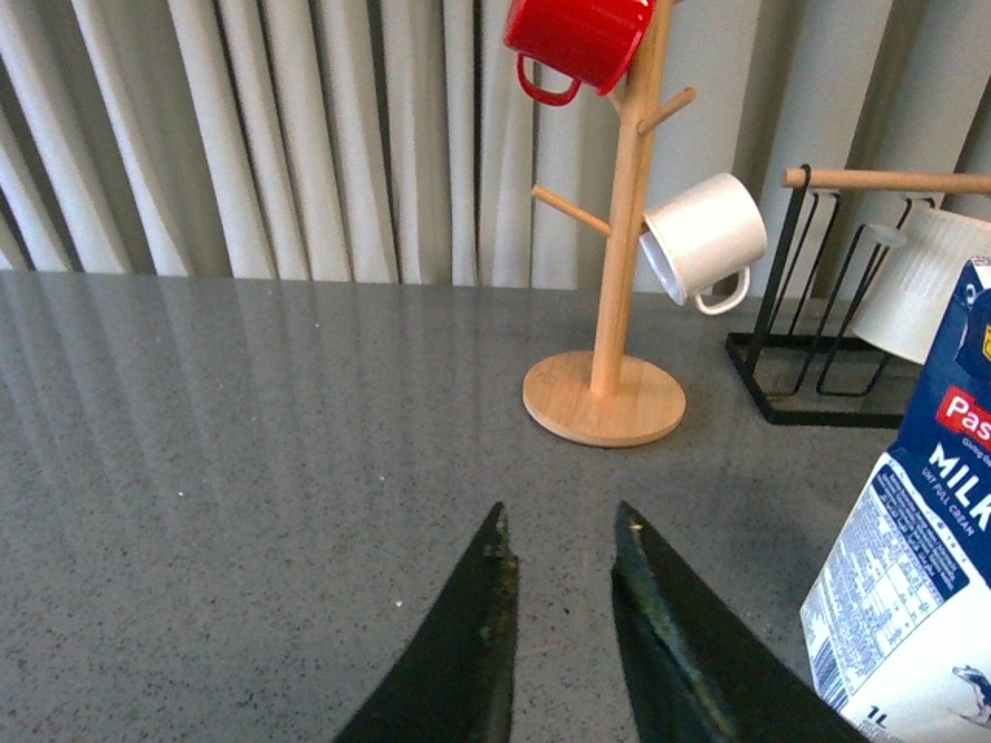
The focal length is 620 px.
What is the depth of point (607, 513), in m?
0.392
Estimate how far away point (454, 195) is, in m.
0.644
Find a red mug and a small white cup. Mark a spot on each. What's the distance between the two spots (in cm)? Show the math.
Red mug: at (576, 39), depth ≈ 33.4 cm
Small white cup: at (706, 236), depth ≈ 40.5 cm
Offset across the image ≈ 13.1 cm
Depth offset = 40.5 - 33.4 = 7.1 cm
Total distance = √(offset across the image² + depth offset²) = √(13.1² + 7.1²) = 14.9 cm
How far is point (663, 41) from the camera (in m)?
0.355
